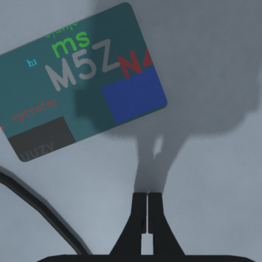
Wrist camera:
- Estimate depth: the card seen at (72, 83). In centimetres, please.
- I'd estimate 14.0 cm.
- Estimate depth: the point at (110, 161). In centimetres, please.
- I'd estimate 15.3 cm.
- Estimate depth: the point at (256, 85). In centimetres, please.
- I'd estimate 13.8 cm.
